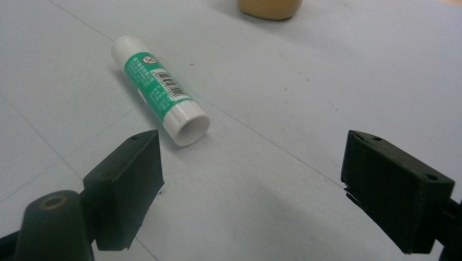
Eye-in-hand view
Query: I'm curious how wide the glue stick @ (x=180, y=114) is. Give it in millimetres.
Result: approximately 23 millimetres
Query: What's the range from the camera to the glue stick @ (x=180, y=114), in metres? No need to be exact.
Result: approximately 0.14 metres
